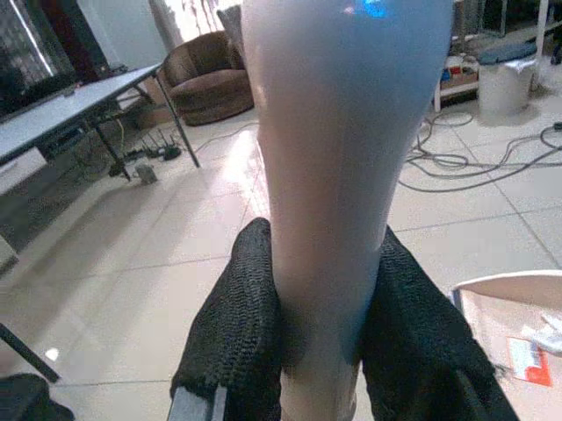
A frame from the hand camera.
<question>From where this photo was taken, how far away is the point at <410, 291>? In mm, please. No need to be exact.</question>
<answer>65</answer>
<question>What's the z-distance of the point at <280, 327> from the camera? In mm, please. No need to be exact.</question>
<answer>63</answer>
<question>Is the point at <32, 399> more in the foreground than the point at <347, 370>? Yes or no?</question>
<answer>no</answer>
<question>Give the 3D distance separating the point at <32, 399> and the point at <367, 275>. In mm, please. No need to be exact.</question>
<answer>1111</answer>
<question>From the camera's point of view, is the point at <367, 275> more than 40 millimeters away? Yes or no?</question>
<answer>yes</answer>
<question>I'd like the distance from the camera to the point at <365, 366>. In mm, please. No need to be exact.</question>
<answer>74</answer>
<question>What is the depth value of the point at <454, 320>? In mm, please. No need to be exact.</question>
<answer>61</answer>
